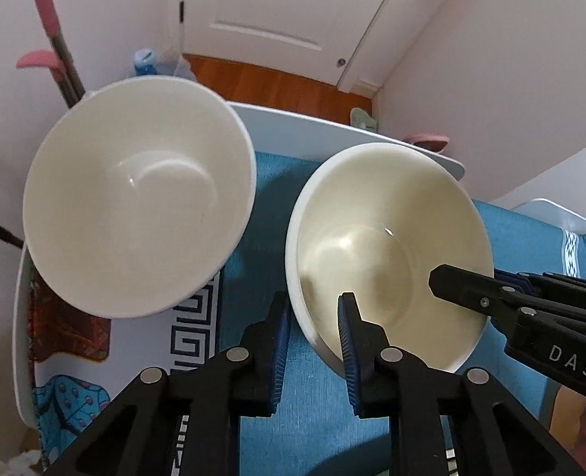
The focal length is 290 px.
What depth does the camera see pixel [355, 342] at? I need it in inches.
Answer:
About 3.3 inches from the camera.
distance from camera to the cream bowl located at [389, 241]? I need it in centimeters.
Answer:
Approximately 16.3 centimeters.
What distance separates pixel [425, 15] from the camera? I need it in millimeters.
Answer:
Its depth is about 632 millimeters.
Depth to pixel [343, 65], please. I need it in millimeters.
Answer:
It's roughly 955 millimeters from the lens.
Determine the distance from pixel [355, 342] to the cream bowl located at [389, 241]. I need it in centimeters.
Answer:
I'd say 9.3 centimeters.
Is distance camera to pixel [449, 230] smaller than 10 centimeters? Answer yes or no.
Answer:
no
